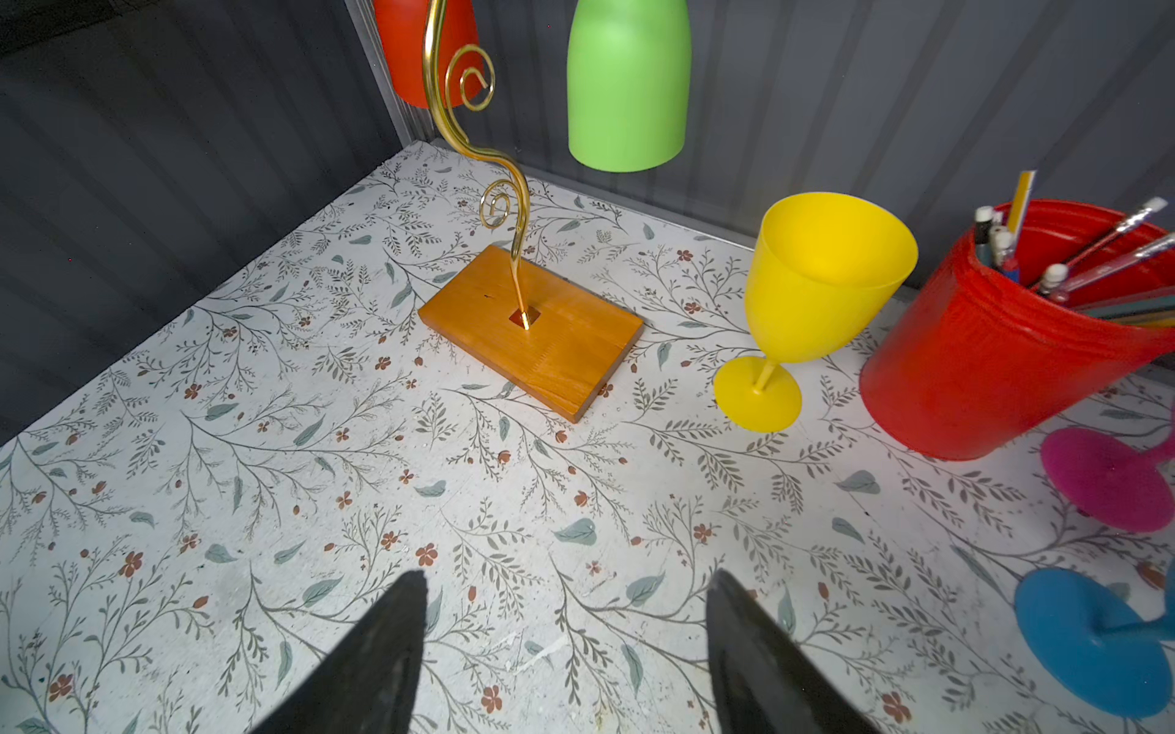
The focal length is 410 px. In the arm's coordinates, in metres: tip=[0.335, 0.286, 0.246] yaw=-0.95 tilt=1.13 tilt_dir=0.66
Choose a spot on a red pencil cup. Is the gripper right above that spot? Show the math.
Red pencil cup: at (985, 360)
Spot straight below the gripper: (591, 665)
Error right in the image ~ 0.256 m
Error up in the image ~ 0.136 m
Image right, in the arm's axes = (cos(yaw), sin(yaw)) = (cos(-0.95), sin(-0.95)) = (0.582, -0.813)
Image up, in the arm's axes = (-sin(yaw), cos(yaw)) = (0.813, 0.582)
Move = error right * image right + error up * image up = 0.256 * (0.582, -0.813) + 0.136 * (0.813, 0.582) = (0.260, -0.129) m
New position = tip + move = (0.335, 0.286) + (0.260, -0.129) = (0.595, 0.157) m
Distance to move = sqrt(0.260**2 + (-0.129)**2) = 0.290 m
Lined up (within 0.02 m)? 0.290 >= 0.02, so no
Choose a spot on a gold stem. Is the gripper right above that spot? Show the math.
Gold stem: at (447, 126)
Spot straight below the gripper: (591, 665)
Error right in the image ~ -0.073 m
Error up in the image ~ 0.252 m
Image right, in the arm's axes = (cos(yaw), sin(yaw)) = (cos(-0.95), sin(-0.95)) = (0.582, -0.813)
Image up, in the arm's axes = (-sin(yaw), cos(yaw)) = (0.813, 0.582)
Move = error right * image right + error up * image up = -0.073 * (0.582, -0.813) + 0.252 * (0.813, 0.582) = (0.162, 0.206) m
New position = tip + move = (0.335, 0.286) + (0.162, 0.206) = (0.497, 0.492) m
Distance to move = sqrt(0.162**2 + 0.206**2) = 0.262 m
Lined up (within 0.02 m)? 0.262 >= 0.02, so no
